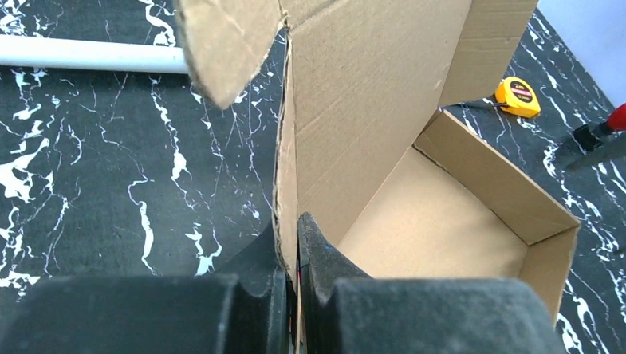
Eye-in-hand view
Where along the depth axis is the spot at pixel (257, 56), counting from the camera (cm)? 8.0
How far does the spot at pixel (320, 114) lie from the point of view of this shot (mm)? 144
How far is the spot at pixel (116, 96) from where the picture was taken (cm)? 32.3
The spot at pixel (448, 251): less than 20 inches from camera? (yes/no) Yes.
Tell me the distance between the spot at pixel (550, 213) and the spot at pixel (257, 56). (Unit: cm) 38.8
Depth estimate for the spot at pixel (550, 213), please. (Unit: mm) 362
